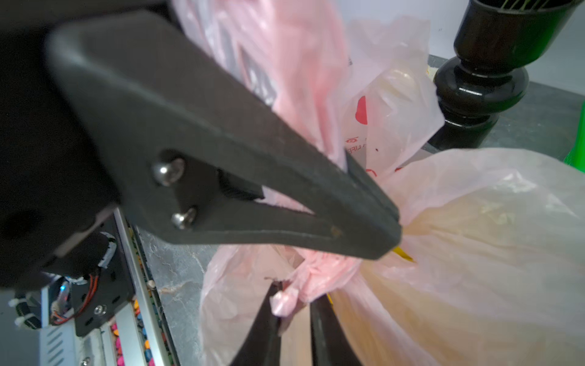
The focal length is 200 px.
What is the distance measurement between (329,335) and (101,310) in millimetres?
355

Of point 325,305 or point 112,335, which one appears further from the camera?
point 112,335

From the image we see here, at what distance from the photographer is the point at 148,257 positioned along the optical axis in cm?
31.6

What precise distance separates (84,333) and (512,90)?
0.613 m

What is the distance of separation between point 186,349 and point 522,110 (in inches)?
24.24

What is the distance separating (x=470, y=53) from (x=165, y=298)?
0.479m

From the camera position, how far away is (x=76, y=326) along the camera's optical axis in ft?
0.878

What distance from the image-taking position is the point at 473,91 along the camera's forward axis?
261 millimetres

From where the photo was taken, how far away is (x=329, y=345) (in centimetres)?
6.1

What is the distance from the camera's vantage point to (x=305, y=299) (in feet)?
0.262

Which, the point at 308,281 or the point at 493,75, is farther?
the point at 493,75

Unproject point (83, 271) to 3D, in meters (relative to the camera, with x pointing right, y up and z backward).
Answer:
(-0.297, -0.123, -0.288)

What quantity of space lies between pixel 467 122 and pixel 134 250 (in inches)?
20.96

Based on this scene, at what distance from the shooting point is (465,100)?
267 millimetres

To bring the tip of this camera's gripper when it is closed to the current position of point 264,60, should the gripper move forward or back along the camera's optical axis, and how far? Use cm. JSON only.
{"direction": "back", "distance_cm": 5.0}

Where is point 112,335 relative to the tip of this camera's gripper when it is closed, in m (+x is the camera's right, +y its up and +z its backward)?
(-0.237, -0.141, -0.171)

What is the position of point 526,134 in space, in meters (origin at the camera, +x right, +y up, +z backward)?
(0.373, 0.065, -0.328)

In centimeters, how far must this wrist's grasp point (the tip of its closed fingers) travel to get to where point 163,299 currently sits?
27.6

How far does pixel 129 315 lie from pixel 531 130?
65.4cm

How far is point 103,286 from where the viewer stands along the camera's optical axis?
29.0cm

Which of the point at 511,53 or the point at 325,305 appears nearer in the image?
the point at 325,305

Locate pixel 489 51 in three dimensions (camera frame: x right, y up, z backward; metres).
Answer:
(0.214, 0.129, -0.224)

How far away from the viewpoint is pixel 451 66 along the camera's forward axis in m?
0.281

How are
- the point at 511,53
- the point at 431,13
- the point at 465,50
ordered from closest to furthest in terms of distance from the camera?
the point at 511,53
the point at 465,50
the point at 431,13

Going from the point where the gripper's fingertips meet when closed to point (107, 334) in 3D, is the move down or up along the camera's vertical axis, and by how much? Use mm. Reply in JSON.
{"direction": "down", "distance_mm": 139}

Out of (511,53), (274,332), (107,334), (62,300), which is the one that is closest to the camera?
(274,332)

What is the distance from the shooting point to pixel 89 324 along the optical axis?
267mm
